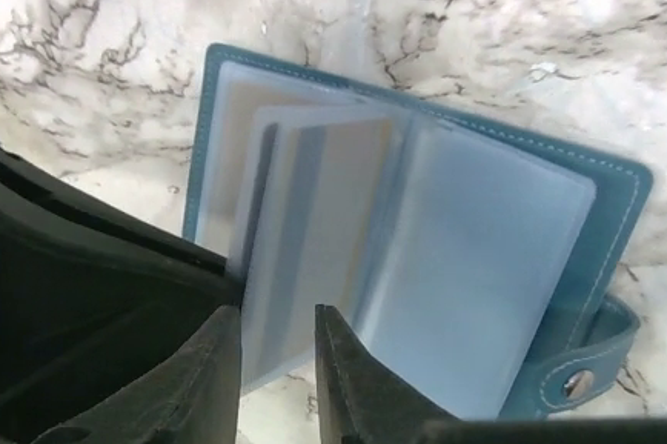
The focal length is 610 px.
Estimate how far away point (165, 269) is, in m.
0.158
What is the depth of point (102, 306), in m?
0.152
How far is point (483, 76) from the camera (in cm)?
19.1
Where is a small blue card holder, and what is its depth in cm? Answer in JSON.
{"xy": [489, 217], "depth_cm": 18.8}
